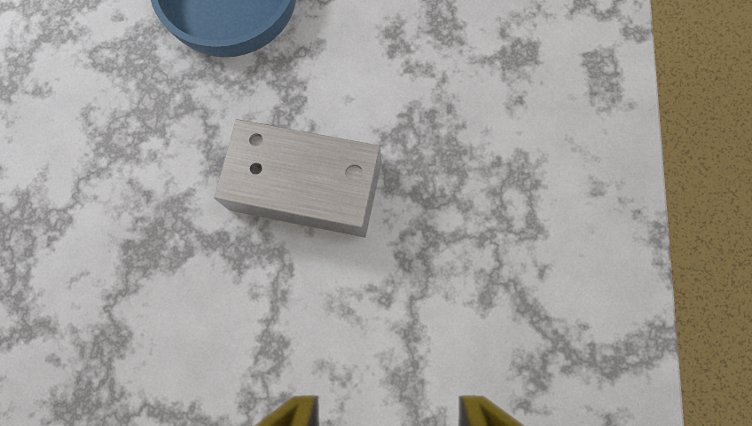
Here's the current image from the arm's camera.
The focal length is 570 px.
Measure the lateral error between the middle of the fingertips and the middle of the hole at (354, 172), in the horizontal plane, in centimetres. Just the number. 12.8
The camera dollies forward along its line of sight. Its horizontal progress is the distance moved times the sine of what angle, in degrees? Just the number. 13
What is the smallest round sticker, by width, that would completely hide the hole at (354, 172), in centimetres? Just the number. 1.1
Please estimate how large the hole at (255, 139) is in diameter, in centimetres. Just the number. 0.9
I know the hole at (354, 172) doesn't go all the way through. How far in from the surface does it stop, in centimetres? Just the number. 0.3
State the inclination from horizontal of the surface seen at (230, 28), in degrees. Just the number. 0
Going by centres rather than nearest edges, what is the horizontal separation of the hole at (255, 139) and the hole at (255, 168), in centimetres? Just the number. 2.0
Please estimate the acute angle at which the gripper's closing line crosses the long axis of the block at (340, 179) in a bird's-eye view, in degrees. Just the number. 12
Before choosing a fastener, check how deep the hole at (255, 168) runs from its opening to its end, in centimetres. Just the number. 1.1
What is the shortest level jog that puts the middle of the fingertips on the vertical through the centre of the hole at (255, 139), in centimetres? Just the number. 17.4
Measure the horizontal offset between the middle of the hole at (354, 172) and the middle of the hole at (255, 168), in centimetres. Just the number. 6.4
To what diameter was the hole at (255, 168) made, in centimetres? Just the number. 0.8
